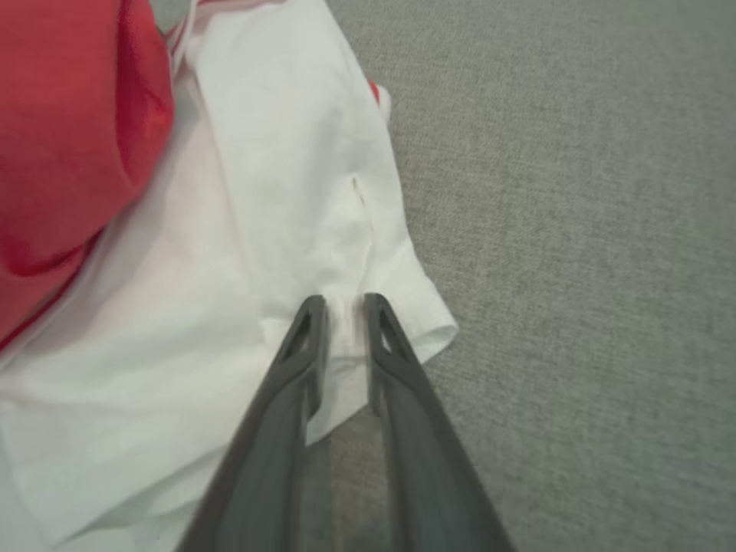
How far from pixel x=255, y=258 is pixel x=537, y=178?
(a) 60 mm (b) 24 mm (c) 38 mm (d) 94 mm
d
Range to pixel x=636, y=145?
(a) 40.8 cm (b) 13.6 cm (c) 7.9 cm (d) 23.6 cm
b
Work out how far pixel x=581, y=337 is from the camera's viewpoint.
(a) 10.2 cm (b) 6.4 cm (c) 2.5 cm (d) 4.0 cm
a
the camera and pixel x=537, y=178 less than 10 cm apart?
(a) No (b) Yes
a
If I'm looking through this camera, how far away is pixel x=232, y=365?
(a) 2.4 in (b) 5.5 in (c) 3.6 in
c
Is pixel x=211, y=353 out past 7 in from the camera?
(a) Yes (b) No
b
